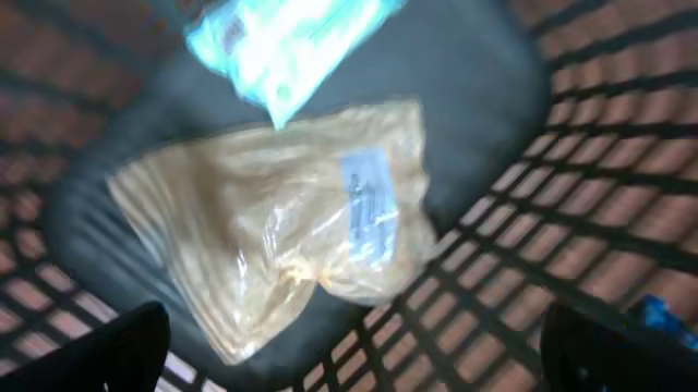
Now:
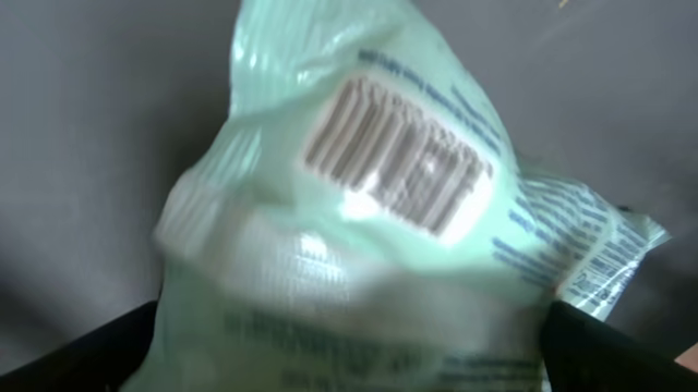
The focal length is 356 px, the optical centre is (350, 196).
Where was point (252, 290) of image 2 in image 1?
[341, 155]
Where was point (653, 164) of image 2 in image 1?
[481, 108]
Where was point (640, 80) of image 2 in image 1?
[467, 77]
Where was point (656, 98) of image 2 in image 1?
[475, 83]
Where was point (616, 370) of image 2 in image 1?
on the gripper
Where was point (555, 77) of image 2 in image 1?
[433, 81]
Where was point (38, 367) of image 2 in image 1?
on the gripper
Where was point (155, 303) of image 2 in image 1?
on the gripper
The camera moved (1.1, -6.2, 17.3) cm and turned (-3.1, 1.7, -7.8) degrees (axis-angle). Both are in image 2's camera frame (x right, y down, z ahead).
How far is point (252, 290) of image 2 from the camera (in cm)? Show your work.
Same point in image 1: (341, 155)
Lens distortion: small
Without the rotation = (341, 155) rotated by (3.1, -1.7, 7.8) degrees = (337, 134)
Shift in y = 134 - 290 = -156 px
Pixels from centre = 134 - 196 = -62 px
Depth = (focal length · move down - pixels from centre · move ahead) / shift = (356 · (-6.2) - (-62) · 17.3) / (-156) = (-2207.2 - (-1072.6)) / (-156) = -1134.6 / (-156) = 7.3 cm
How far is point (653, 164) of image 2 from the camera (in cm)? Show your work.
Same point in image 1: (481, 108)
Lens distortion: small
Without the rotation = (481, 108) rotated by (3.1, -1.7, 7.8) degrees = (483, 106)
Shift in x = 483 - 653 = -170 px
Pixels from centre = 483 - 350 = 133 px
Depth = (focal length · move right - pixels from centre · move ahead) / shift = (356 · 1.1 - 133 · 17.3) / (-170) = (391.6 - 2300.9) / (-170) = -1909.3 / (-170) = 11.2 cm
